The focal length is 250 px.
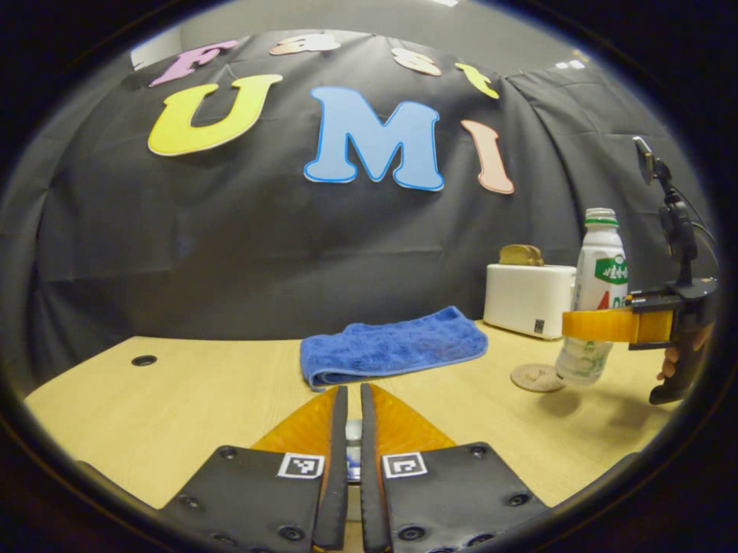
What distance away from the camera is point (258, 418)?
0.222m

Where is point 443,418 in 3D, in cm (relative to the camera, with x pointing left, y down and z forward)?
(-8.7, 18.0, 22.6)

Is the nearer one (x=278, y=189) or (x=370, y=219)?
(x=278, y=189)

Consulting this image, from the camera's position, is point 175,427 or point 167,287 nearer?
point 175,427

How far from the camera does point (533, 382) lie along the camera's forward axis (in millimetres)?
266

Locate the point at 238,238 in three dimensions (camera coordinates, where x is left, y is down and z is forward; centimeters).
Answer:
(25.9, -8.8, 44.3)

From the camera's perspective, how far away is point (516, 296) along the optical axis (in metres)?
0.483

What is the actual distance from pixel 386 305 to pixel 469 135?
2.028 ft

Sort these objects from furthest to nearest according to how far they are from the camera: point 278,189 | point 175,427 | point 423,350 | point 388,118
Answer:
1. point 388,118
2. point 278,189
3. point 423,350
4. point 175,427

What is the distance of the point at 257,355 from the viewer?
41.1 cm

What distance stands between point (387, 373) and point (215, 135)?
64.2 cm

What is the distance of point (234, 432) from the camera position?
0.185 meters

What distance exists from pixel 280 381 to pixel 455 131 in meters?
0.799

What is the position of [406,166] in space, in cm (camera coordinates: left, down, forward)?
(-9.1, -29.6, 53.2)

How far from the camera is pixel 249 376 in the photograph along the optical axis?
32.6cm

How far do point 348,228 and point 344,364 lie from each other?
310mm

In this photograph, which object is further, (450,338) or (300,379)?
(450,338)

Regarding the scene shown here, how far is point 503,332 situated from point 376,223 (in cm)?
40.8

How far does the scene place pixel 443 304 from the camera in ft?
1.971

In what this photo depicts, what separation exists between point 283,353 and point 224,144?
51.9 centimetres

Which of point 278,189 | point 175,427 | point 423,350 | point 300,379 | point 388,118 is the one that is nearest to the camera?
point 175,427

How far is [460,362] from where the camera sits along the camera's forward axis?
0.380 m

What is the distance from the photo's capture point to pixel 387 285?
551mm
